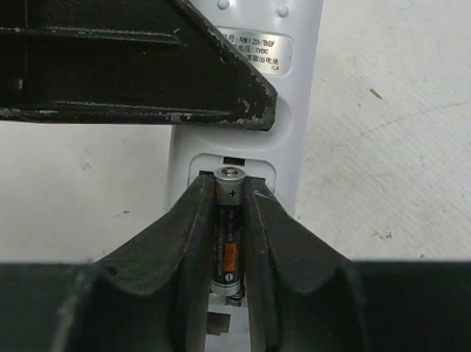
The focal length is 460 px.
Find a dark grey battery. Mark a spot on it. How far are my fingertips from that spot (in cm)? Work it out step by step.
Where the fingertips would meet: pixel (228, 189), depth ≈ 14.9 cm
Dark grey battery: pixel (225, 267), depth ≈ 14.6 cm
Ahead = object depth - fingertip depth = 14.6 - 14.9 = -0.3 cm
Right of the fingertips ≈ -0.1 cm
Down from the fingertips ≈ 2.4 cm
Straight-line distance = √(ahead² + right² + down²) = √((-0.3)² + (-0.1)² + 2.4²) = 2.4 cm
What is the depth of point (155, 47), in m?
0.133
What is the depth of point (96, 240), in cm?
32.5
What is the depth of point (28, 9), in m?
0.130
